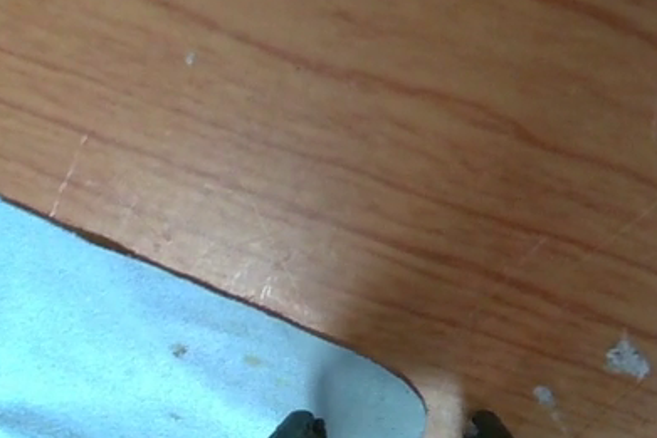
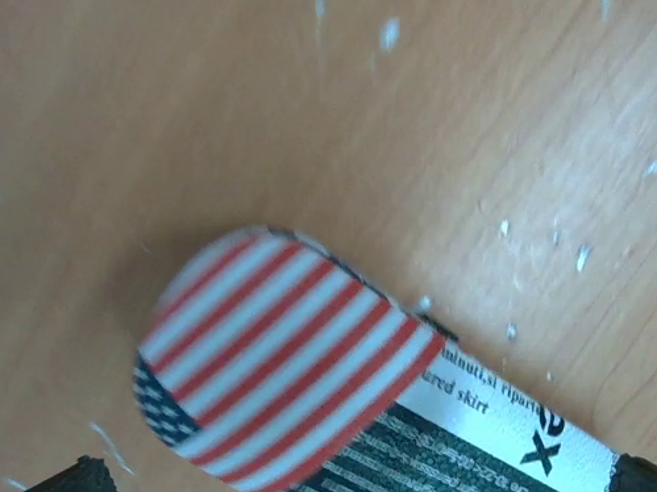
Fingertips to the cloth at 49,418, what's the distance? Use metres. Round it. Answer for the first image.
0.06
